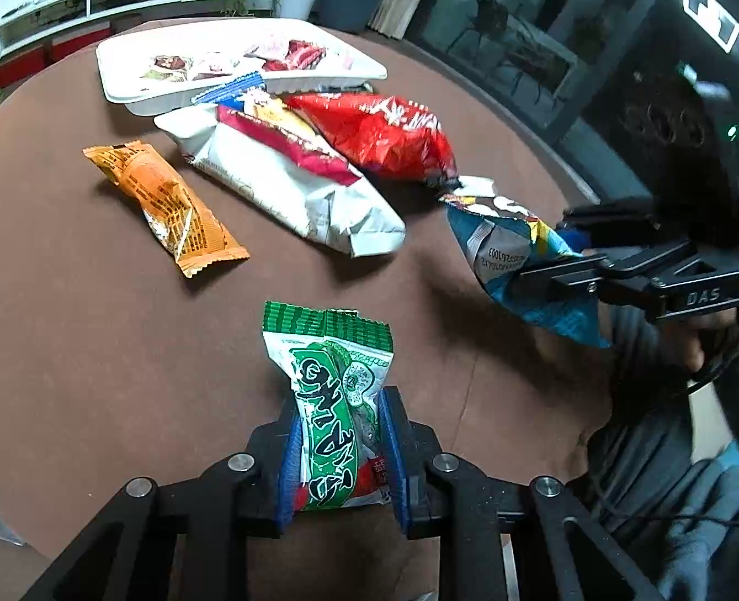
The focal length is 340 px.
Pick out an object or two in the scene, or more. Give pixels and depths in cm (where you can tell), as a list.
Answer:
- orange packet (165, 206): 16.2 cm
- white bag (298, 195): 19.4 cm
- red bag (381, 134): 20.6 cm
- white tray (364, 70)
- green-and-white snack packet (331, 377): 11.4 cm
- brown round table (77, 316): 12.9 cm

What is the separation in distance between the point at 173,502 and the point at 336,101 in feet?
0.778

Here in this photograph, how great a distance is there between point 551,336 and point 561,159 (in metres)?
2.359

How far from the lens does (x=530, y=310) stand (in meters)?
0.177

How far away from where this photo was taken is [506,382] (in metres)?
0.212

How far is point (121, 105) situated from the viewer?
217 millimetres

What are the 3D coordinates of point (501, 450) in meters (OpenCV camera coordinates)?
(0.084, 0.092, 0.187)

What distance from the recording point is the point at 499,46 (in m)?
1.994

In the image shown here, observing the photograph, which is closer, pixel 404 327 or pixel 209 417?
pixel 209 417

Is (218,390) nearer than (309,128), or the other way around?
(218,390)

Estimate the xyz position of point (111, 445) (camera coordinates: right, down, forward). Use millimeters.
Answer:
(-113, 64, 109)

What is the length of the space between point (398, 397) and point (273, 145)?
16.2 cm

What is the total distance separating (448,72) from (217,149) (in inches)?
102.84

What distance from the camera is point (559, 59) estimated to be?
1.807m

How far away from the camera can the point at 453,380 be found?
0.197m

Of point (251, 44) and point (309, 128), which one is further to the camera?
point (251, 44)

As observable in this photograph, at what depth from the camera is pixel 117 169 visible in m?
0.151

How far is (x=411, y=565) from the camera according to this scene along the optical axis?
0.423 ft
